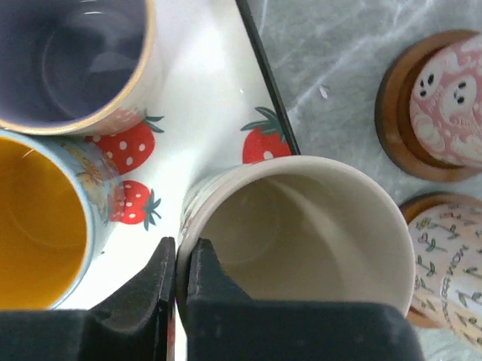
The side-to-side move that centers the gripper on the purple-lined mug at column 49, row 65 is 3.8in left.
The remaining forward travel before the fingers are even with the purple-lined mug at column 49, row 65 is 5.5in.
